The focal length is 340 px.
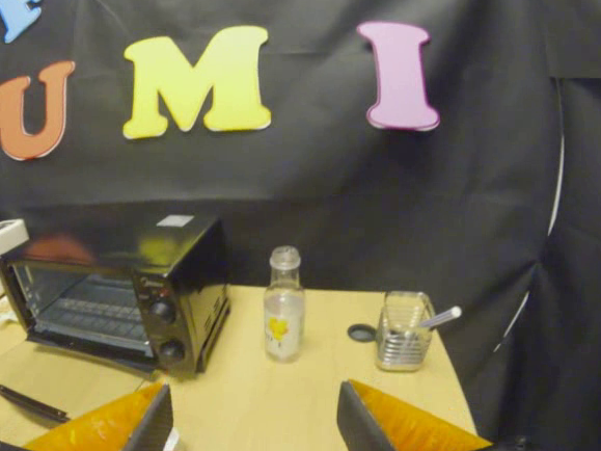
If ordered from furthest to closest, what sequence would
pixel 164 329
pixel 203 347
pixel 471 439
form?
pixel 203 347 → pixel 164 329 → pixel 471 439

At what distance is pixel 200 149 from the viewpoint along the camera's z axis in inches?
28.79

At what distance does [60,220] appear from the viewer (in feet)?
2.533

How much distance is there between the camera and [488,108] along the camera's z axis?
675mm

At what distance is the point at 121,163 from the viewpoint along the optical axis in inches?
28.94

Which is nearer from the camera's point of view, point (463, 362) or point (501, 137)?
point (501, 137)

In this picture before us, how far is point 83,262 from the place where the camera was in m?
0.394

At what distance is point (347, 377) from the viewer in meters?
0.451

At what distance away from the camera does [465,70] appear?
655 millimetres

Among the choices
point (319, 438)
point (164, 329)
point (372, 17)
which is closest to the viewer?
point (319, 438)

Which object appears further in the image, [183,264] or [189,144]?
[189,144]

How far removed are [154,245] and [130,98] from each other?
49.8 centimetres

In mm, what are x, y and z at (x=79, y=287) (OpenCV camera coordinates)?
(-456, 138, 573)

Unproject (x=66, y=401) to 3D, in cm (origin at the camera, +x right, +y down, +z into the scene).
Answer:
(-33.3, 28.6, 33.2)

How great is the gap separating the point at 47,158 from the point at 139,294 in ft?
2.230

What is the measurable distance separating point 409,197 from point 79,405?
79.0cm

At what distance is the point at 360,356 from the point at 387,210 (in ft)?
1.295

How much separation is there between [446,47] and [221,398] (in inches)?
36.36

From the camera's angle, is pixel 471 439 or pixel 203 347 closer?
pixel 471 439

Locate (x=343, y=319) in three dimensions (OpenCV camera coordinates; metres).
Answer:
(0.084, 0.199, 0.606)

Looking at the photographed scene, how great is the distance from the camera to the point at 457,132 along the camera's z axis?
0.701 m

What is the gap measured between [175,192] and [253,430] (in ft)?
2.025

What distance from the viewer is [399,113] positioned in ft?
2.285
